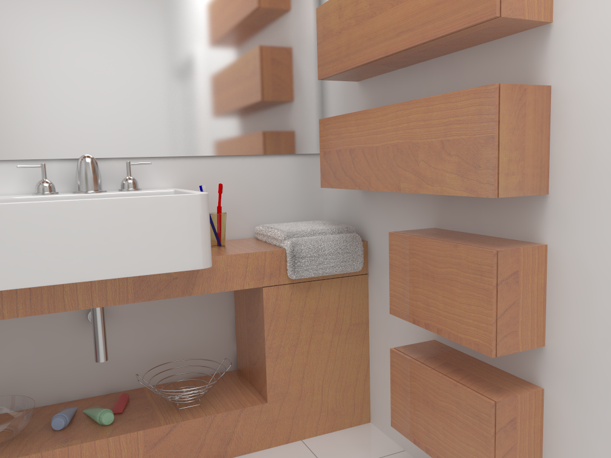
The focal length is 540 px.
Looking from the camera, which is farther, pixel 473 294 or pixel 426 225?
pixel 426 225

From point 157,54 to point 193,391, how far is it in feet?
4.06

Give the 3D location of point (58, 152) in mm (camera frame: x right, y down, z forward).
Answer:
(-853, -265, 1853)

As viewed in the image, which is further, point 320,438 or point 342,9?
point 320,438

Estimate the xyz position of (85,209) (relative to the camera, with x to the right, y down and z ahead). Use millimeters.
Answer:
(-576, -52, 1407)

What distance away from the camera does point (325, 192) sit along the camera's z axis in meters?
2.28

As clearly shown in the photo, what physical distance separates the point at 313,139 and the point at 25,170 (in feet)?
3.57

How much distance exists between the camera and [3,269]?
4.40ft

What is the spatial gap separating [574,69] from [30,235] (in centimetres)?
134

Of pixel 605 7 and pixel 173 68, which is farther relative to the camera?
pixel 173 68

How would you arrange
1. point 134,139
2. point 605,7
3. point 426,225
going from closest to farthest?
point 605,7
point 426,225
point 134,139

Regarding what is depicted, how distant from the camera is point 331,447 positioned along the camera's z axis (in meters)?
1.91

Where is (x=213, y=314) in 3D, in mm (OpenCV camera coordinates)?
(-370, 343, 2149)

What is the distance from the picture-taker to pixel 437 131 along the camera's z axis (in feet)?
4.35

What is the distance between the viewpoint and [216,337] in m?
2.16

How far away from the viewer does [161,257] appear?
150 centimetres

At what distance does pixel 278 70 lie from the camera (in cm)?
215

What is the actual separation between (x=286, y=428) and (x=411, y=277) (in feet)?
2.69

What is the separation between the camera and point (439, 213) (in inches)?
63.1

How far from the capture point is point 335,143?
1.82 m

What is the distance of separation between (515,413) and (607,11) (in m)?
0.89

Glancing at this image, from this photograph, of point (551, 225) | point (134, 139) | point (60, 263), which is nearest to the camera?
point (551, 225)

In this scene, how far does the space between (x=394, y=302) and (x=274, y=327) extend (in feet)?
1.63
